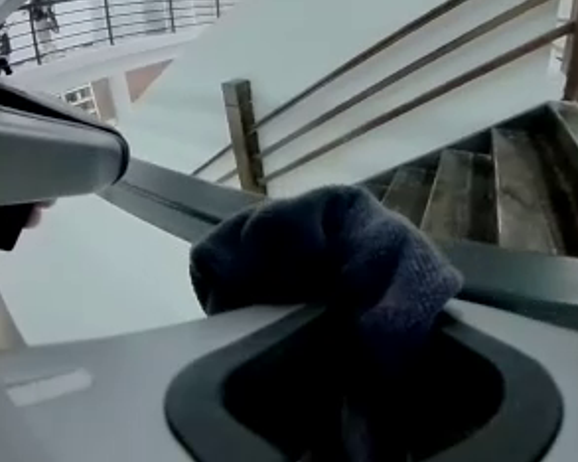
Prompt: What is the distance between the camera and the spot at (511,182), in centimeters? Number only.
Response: 76.5

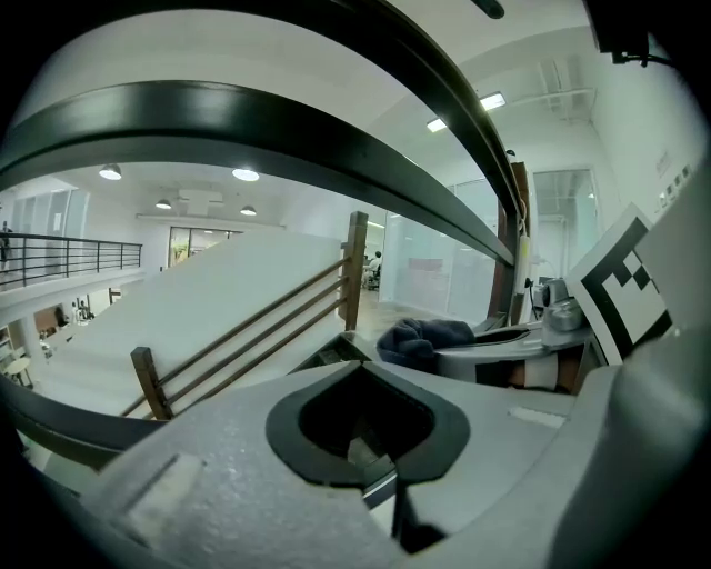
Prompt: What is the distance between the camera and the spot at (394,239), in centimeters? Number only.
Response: 348.2

